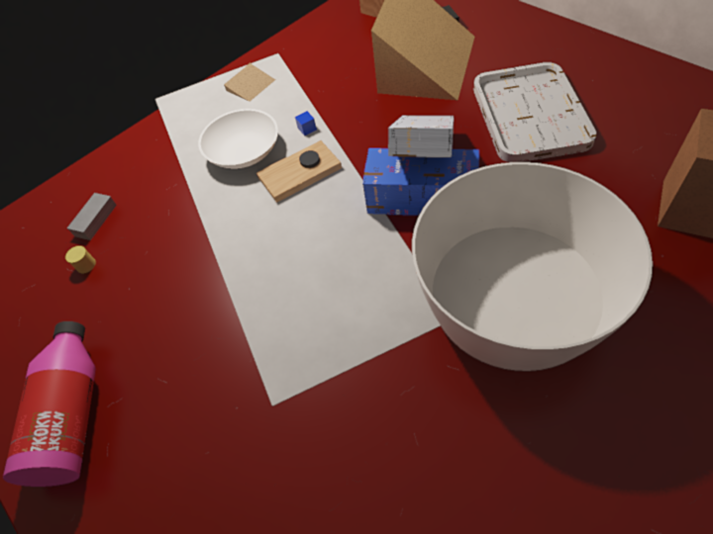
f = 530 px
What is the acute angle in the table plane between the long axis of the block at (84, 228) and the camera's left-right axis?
Around 71 deg.
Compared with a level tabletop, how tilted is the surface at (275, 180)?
Around 0 deg.
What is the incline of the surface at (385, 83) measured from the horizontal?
Around 90 deg.
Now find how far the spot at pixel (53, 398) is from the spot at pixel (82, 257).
Around 0.204 metres.
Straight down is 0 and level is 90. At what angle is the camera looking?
Around 35 deg.
